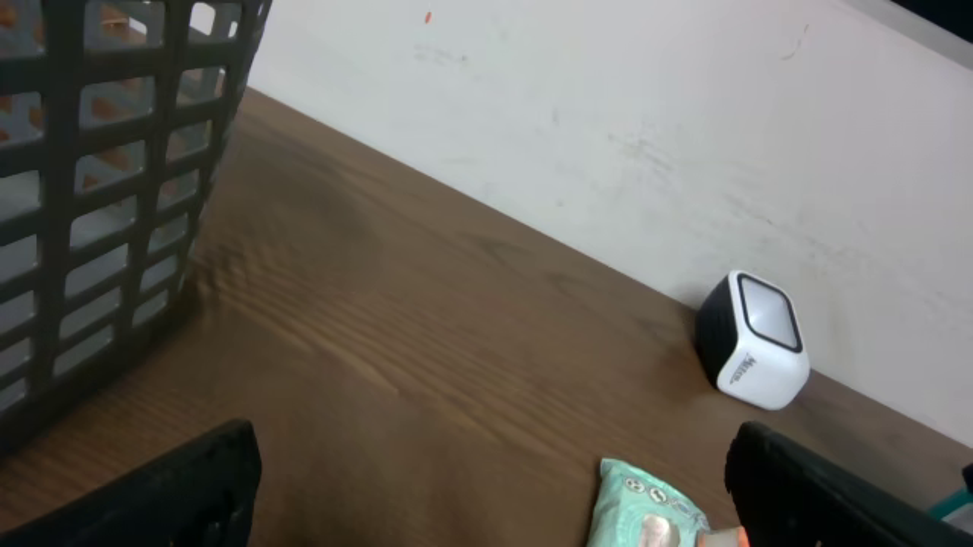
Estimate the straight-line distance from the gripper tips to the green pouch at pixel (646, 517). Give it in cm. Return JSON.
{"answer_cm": 23.6}
